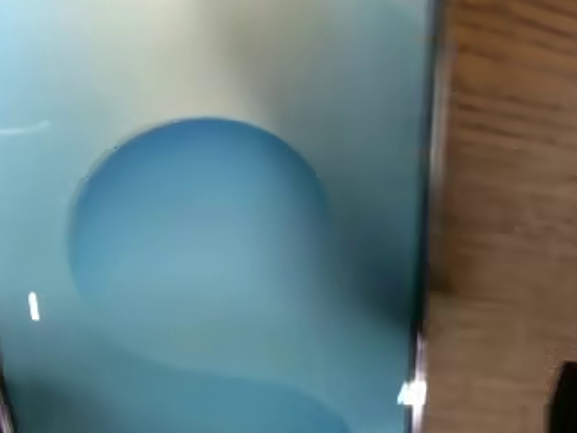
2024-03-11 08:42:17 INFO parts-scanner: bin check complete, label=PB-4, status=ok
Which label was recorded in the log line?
The log line recorded the label PB-4.
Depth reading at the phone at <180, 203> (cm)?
8.7 cm.
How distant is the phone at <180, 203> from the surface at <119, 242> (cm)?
1.1 cm.
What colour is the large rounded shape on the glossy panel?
Blue
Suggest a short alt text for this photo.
Close-up of a glossy screen on wood
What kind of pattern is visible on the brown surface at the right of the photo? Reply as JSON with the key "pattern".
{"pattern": "wood grain"}
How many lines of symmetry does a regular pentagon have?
Five
